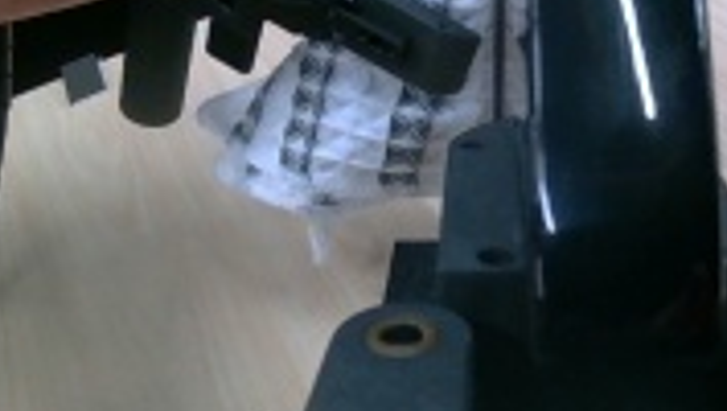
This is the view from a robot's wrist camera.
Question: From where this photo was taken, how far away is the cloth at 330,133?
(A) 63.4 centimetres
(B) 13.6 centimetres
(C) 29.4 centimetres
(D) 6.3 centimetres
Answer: (C) 29.4 centimetres

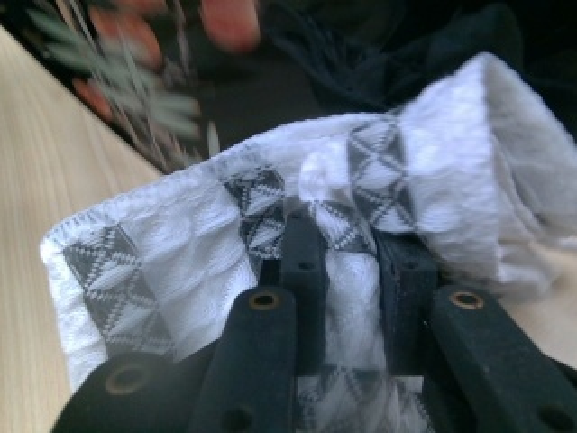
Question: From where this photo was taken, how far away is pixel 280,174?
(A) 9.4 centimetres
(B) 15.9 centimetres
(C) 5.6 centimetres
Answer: (A) 9.4 centimetres

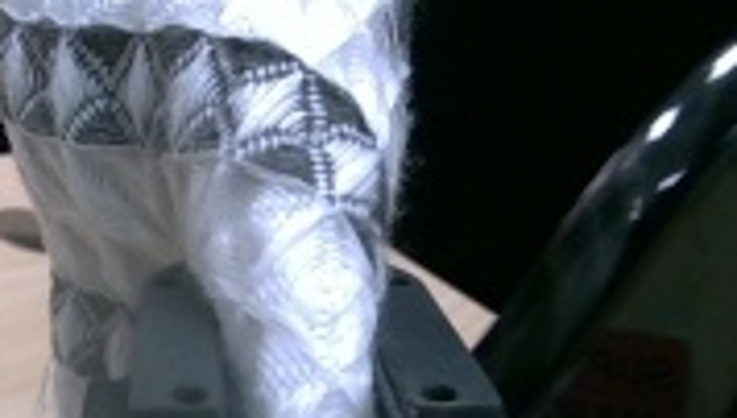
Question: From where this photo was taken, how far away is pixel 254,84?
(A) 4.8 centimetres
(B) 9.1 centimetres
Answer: (B) 9.1 centimetres

